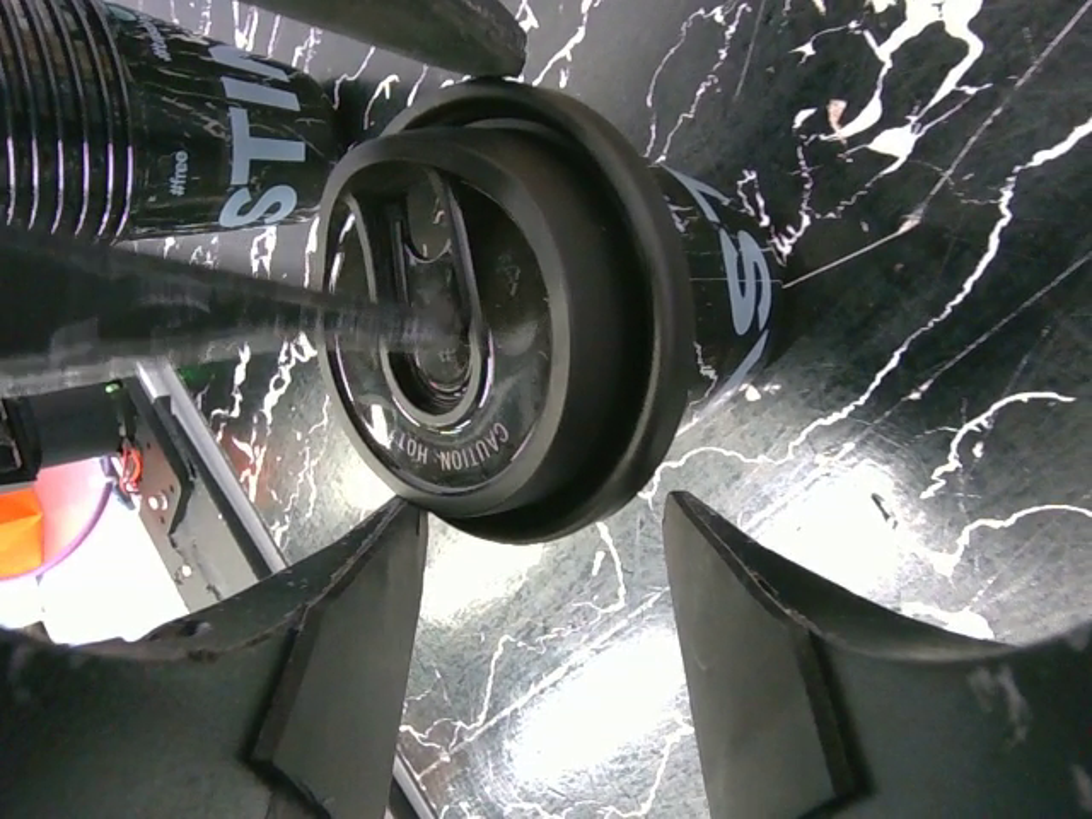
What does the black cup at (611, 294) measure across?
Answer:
7.7 cm.
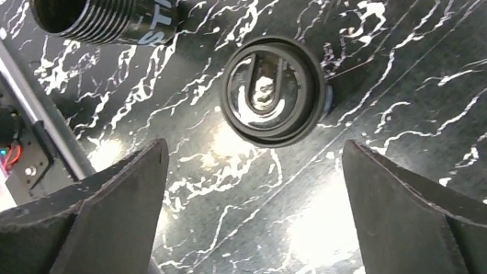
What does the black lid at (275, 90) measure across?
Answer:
8.2 cm.
